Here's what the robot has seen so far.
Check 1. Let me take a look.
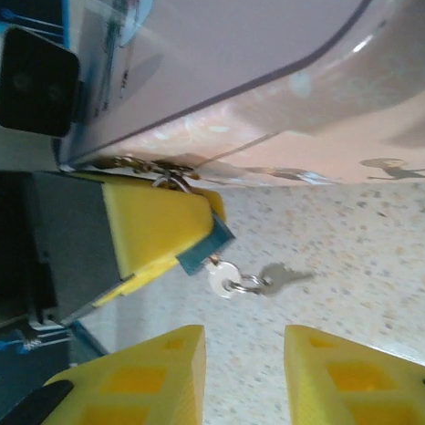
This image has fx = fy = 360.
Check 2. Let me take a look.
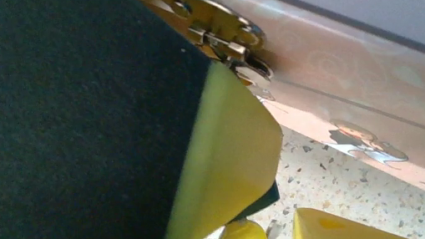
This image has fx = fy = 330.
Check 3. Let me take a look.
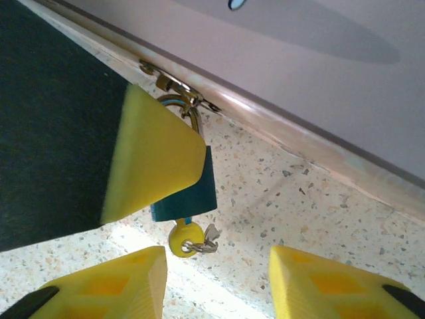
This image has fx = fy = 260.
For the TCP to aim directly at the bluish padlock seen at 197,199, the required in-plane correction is 7 millimeters to the left and 18 millimeters up.
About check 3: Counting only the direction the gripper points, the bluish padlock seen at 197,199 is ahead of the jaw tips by 12 millimeters.
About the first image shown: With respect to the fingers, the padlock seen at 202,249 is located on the left.
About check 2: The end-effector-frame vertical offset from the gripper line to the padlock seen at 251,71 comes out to 43 millimeters up.
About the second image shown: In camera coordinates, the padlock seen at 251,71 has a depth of 81 millimeters.
